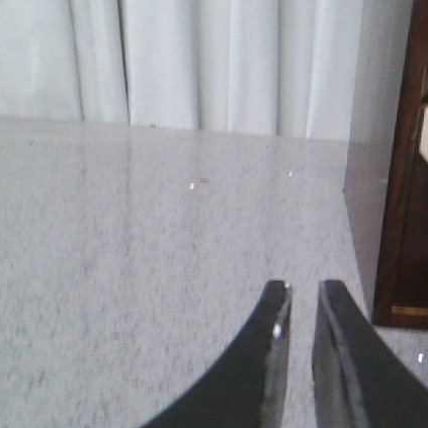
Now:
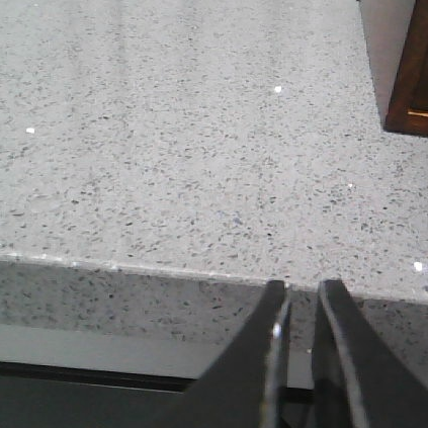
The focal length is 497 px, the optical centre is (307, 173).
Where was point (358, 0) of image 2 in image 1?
[343, 192]
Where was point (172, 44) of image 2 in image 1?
[177, 252]
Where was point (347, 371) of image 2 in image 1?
on the gripper
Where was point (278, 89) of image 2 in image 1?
hidden
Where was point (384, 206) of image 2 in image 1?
hidden
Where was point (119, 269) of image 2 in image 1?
out of view
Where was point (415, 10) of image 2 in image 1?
[384, 224]
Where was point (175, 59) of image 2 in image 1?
[180, 268]
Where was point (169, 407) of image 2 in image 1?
on the gripper
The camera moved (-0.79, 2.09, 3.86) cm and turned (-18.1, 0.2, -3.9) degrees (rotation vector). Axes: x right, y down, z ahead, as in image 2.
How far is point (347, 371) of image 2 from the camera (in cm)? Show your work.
Same point in image 1: it moves with the camera, so can't triangulate
Depth ≈ 7.6 cm
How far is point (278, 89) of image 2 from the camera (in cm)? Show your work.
Same point in image 1: hidden, so can't triangulate
Depth ≈ 30.9 cm
